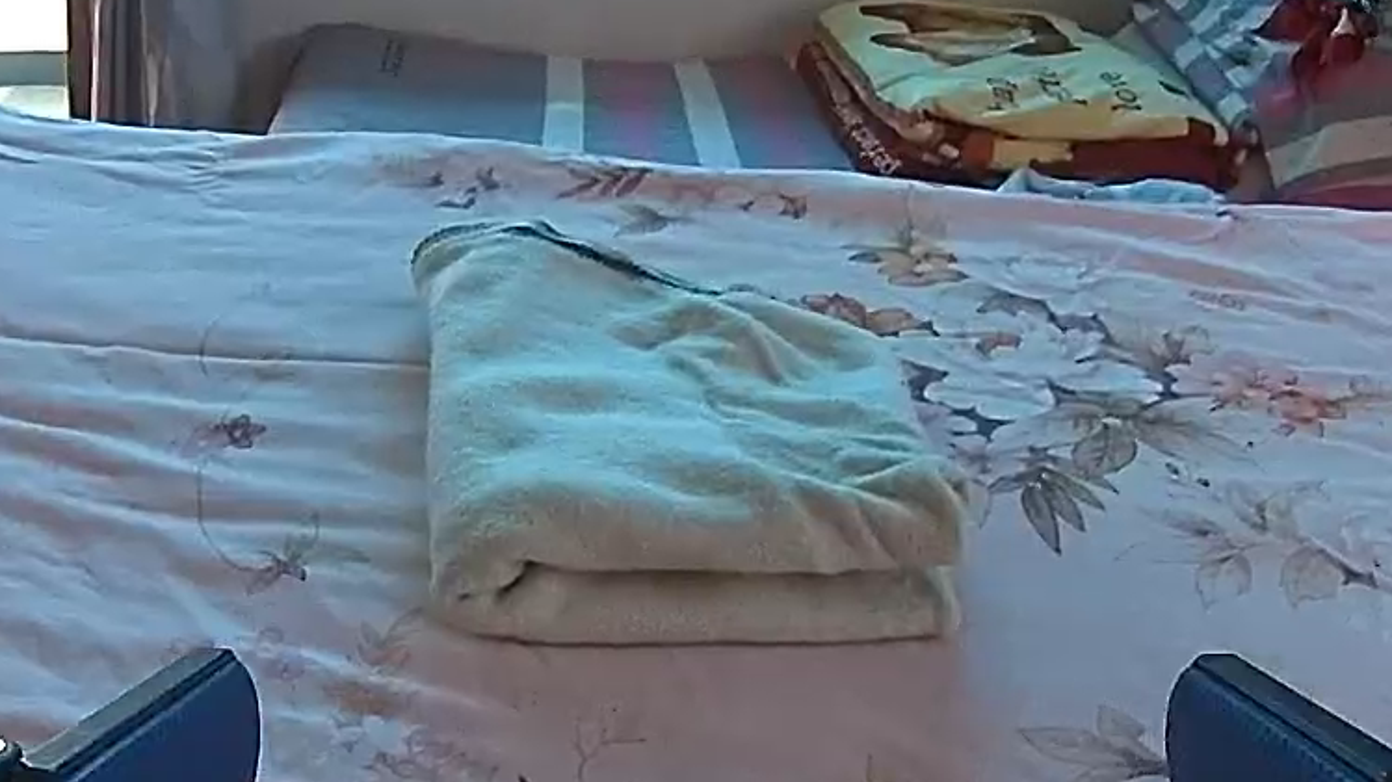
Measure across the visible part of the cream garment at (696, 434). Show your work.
Real size: about 20.5 cm
Opposite edges: (424, 434), (926, 434)
Size in the image = 926 - 424 = 502 px
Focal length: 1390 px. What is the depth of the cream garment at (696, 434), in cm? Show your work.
Depth = focal length * real size / size in the image = 1390 * 20.5 / 502 = 56.8 cm
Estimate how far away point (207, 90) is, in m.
2.167
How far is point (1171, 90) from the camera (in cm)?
191.5
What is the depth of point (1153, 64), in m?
2.142
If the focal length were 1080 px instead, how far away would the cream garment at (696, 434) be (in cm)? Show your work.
Depth = focal length * real size / size in the image = 1080 * 20.5 / 502 = 44.1 cm
